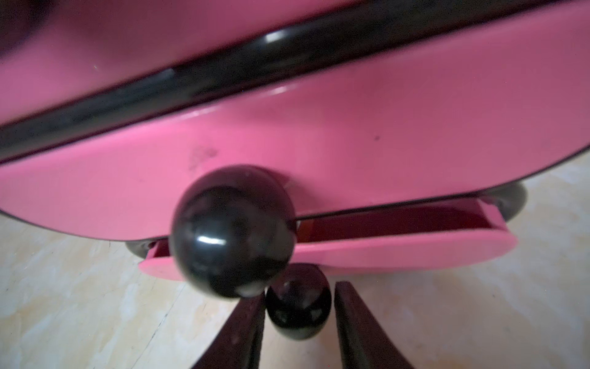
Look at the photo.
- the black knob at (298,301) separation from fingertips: 0.010 metres
